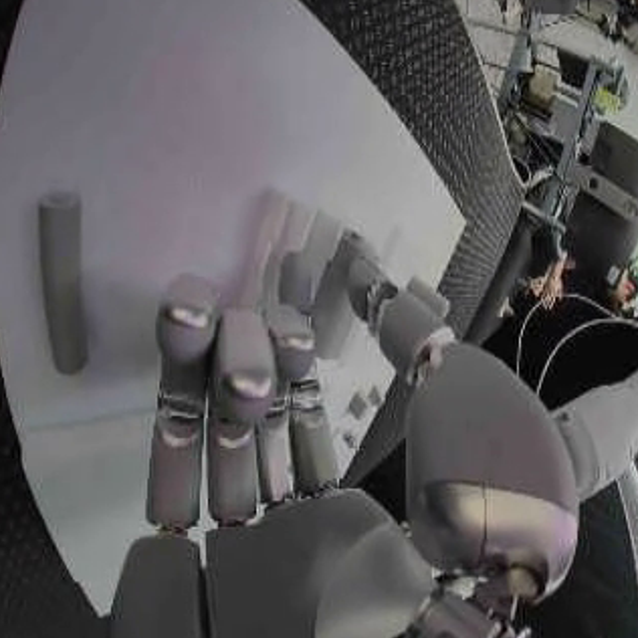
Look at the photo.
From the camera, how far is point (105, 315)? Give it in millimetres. 96 millimetres
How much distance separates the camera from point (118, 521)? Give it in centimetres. 14.1 centimetres
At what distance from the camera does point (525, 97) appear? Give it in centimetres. 85.5 centimetres
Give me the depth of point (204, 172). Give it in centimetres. 10.2 centimetres
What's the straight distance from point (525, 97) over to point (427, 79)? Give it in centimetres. 127.7 centimetres
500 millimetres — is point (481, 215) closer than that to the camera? yes
